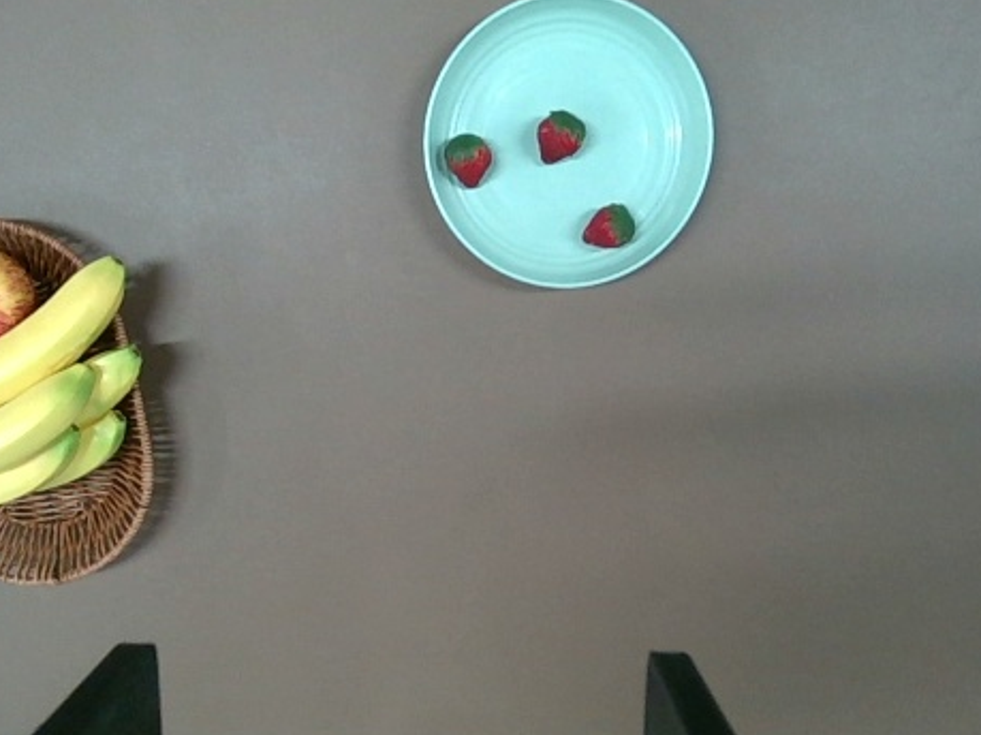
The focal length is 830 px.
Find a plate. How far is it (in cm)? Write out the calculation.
Location: (588, 54)
Edge pixels: (424, 138), (712, 138)
Span in the image = 712 - 424 = 288 px
True span: about 20.0 cm
Depth = focal length * true span / span in the image = 830 * 20.0 / 288 = 57.6 cm
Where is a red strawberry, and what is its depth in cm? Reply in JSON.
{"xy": [561, 129], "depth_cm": 55.7}
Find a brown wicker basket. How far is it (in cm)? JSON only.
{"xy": [56, 535], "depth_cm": 64.6}
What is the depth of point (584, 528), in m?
0.647
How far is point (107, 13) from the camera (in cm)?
58.1
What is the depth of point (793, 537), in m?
0.645
